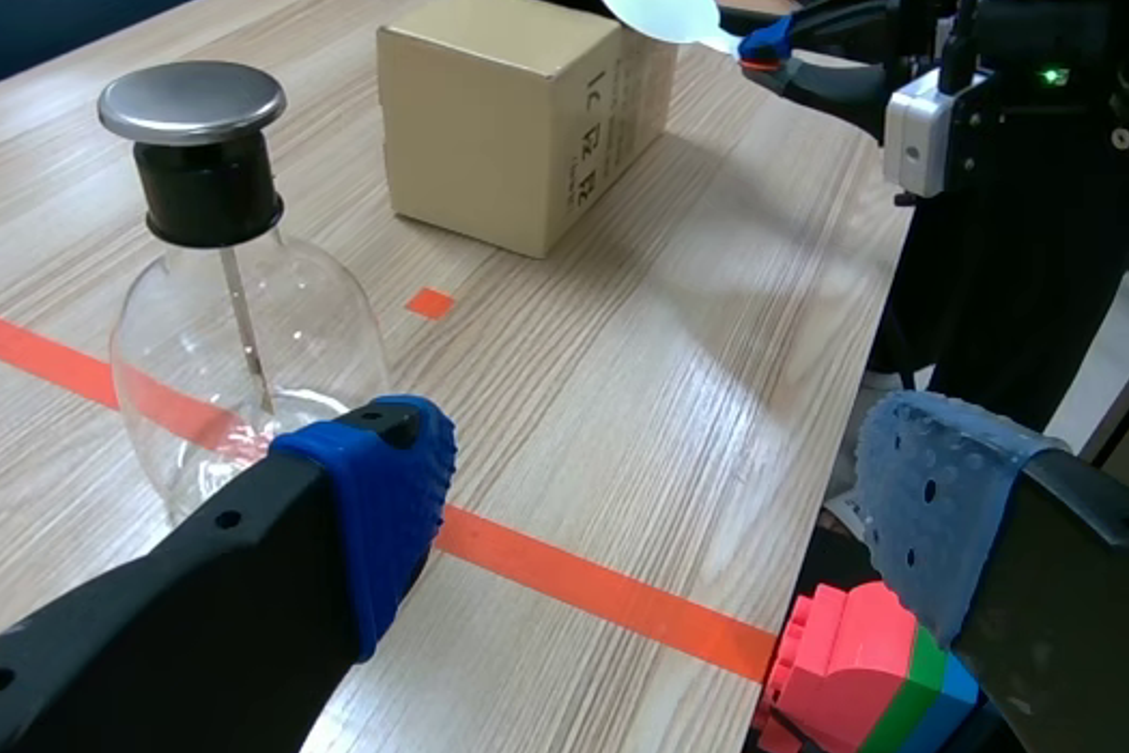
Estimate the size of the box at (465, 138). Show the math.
Real size ≈ 14.5 cm
Edges: (397, 212), (584, 13)
Size in the image = √((584 − 397)² + (212 − 13)²) = 273 px
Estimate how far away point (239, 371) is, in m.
0.27
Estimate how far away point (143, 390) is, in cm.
26.9
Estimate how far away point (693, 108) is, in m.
0.59
